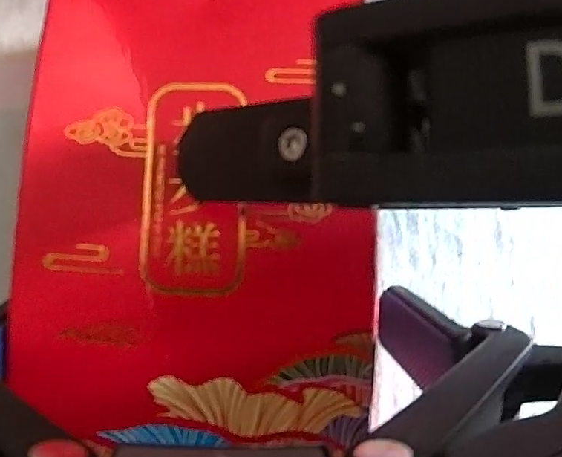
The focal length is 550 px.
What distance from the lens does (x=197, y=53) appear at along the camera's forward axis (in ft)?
0.389

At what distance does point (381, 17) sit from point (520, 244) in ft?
0.442

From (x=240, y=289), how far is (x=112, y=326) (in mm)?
28

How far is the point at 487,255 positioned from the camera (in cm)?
16.9

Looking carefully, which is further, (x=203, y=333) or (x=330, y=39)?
(x=203, y=333)

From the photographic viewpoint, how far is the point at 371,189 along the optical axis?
6.3cm

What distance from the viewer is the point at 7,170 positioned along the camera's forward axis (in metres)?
0.151

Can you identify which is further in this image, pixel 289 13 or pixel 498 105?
pixel 289 13

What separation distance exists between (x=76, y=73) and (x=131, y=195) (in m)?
0.032

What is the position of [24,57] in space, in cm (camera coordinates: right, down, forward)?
(-8.2, -5.4, 15.6)

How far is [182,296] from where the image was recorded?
0.366ft

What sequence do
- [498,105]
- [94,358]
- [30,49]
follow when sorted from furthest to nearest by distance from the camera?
1. [30,49]
2. [94,358]
3. [498,105]

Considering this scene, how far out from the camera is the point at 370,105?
62mm

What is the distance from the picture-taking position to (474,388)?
3.16 inches

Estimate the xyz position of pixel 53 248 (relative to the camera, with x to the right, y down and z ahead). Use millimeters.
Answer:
(-48, 5, 110)

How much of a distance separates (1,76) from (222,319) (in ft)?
0.362

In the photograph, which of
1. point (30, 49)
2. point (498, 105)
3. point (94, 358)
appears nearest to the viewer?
point (498, 105)

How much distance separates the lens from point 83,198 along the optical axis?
0.367 ft

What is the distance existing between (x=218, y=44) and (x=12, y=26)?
0.087m

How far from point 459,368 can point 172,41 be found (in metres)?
0.092

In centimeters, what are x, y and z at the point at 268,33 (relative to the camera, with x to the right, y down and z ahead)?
(-0.2, -4.5, 12.1)

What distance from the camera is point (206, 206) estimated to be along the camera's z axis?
0.374ft

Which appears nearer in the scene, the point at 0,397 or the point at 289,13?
the point at 0,397
